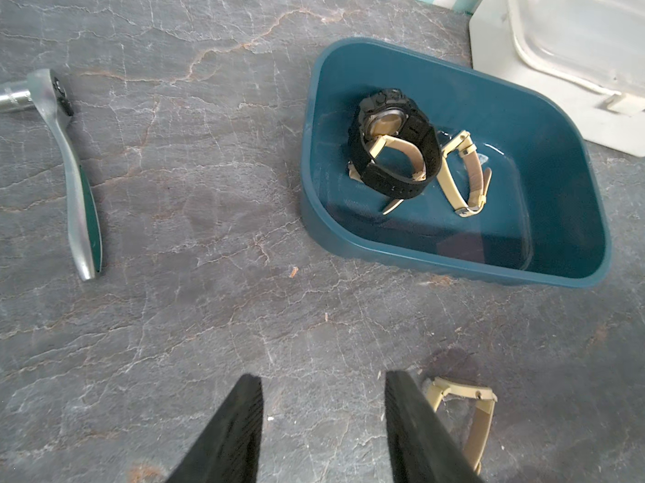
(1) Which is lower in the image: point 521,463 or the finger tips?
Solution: point 521,463
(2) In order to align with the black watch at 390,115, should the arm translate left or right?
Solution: right
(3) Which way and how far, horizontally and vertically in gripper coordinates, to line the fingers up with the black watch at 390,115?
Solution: 59 mm right, 44 mm up
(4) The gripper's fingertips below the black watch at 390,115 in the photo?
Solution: yes
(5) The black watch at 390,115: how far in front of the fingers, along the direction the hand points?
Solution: 202 mm
